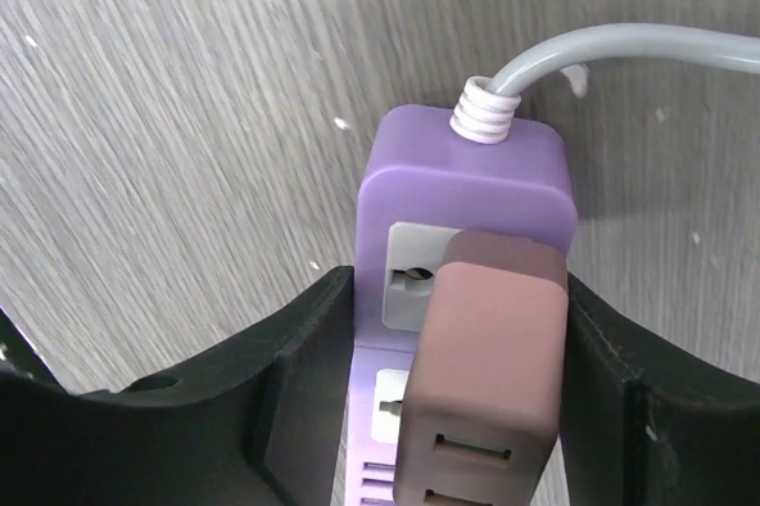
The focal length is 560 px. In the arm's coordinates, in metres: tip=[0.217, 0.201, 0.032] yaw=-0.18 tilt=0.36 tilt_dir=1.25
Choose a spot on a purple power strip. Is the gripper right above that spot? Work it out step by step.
Purple power strip: pixel (446, 181)
Going straight down, the gripper lands at: (449, 280)
Offset right in the picture ≈ -0.001 m
Offset up in the picture ≈ 0.039 m
Picture right, in the arm's axes = (cos(yaw), sin(yaw)) = (cos(-0.18), sin(-0.18)) = (0.984, -0.179)
Picture up, in the arm's axes = (-sin(yaw), cos(yaw)) = (0.179, 0.984)
Move = offset right · picture right + offset up · picture up = -0.001 · (0.984, -0.179) + 0.039 · (0.179, 0.984) = (0.006, 0.039) m
Goal = tip + move = (0.217, 0.201) + (0.006, 0.039) = (0.223, 0.240) m
Distance to move = √(0.006² + 0.039²) = 0.039 m
Lined up (within 0.02 m)? 0.039 ≥ 0.02, so no
